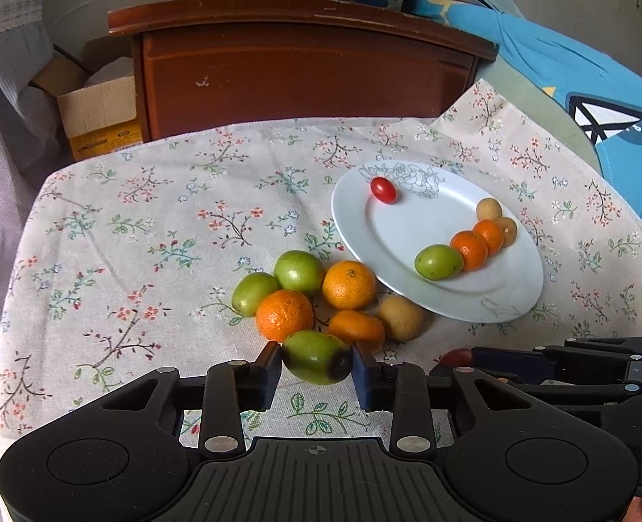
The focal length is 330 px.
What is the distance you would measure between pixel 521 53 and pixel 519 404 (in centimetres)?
47.1

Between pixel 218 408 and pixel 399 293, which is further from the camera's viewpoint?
pixel 399 293

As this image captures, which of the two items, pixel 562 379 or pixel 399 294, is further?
pixel 399 294

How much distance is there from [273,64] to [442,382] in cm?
34.8

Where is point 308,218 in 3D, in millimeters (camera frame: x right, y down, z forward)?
(-10, -36, 274)

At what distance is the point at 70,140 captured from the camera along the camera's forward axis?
37.1 centimetres

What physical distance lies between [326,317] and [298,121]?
26.4cm

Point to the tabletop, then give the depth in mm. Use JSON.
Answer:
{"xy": [142, 248], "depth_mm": 228}

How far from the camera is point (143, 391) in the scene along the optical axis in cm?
8.0

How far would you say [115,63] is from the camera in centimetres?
45.6

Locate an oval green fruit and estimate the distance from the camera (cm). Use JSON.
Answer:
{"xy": [315, 357], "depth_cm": 13.6}

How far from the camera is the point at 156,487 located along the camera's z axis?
0.143 ft

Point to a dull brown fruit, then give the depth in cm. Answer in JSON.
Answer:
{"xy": [401, 318], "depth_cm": 19.2}

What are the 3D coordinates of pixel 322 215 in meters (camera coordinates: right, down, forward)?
(0.001, -0.038, 0.279)

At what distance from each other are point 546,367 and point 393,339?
0.316ft

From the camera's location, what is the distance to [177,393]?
0.09 meters

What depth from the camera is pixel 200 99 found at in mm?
313

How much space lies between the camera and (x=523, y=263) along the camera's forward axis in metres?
0.26

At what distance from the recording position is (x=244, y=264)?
0.756ft

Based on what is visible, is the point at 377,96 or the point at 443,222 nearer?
the point at 443,222
